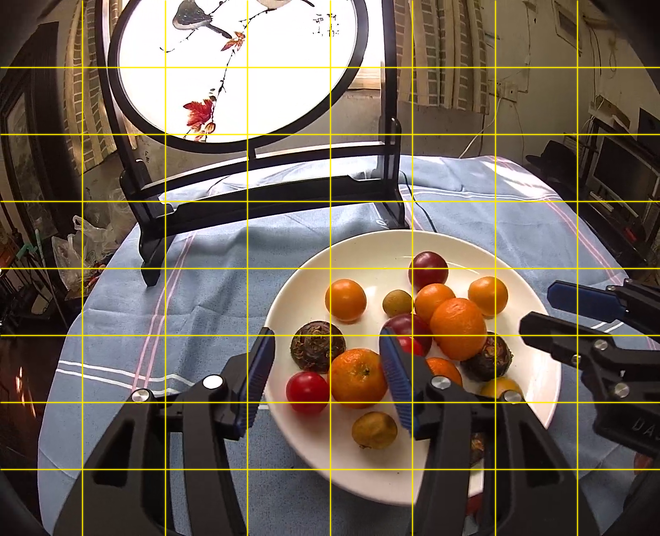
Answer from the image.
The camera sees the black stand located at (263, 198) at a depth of three hundred nine millimetres.
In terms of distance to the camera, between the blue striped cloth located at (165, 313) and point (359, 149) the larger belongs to point (359, 149).
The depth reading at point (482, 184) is four hundred nineteen millimetres.
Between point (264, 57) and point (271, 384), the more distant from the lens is point (264, 57).
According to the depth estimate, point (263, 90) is two hundred twenty-one millimetres from the camera.
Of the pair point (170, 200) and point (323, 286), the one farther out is point (170, 200).
